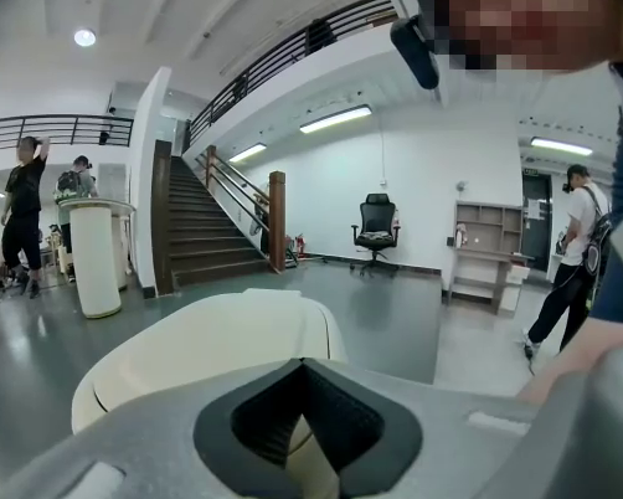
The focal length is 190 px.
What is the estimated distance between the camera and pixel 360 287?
5.883 feet

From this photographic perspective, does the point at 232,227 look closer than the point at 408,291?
No

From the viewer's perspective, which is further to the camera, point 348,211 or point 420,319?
point 348,211

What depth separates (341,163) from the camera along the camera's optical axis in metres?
3.09

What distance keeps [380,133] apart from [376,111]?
0.41 m

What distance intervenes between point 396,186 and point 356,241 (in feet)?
3.46

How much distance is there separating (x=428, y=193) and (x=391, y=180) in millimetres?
570

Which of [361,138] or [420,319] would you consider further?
[361,138]

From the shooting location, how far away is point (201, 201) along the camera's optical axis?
2.93m

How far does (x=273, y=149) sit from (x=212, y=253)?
305.9 cm

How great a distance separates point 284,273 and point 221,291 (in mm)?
888

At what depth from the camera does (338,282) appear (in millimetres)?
1941

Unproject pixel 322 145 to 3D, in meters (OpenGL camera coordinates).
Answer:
(0.201, 1.926, -3.286)

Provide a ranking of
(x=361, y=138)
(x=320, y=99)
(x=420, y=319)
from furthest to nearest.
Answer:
1. (x=361, y=138)
2. (x=320, y=99)
3. (x=420, y=319)

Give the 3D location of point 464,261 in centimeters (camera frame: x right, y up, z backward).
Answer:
(200.2, -11.6, -207.5)

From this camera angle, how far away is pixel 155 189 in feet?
3.98

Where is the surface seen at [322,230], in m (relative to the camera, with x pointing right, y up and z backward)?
(0.192, 0.355, -3.428)

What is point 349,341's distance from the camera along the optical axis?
0.84m

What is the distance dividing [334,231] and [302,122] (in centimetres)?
209.4

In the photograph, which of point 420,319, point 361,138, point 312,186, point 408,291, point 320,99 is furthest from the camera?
point 312,186

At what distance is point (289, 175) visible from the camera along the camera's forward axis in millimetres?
3772

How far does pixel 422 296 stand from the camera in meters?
1.52

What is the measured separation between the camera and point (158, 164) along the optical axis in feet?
3.94
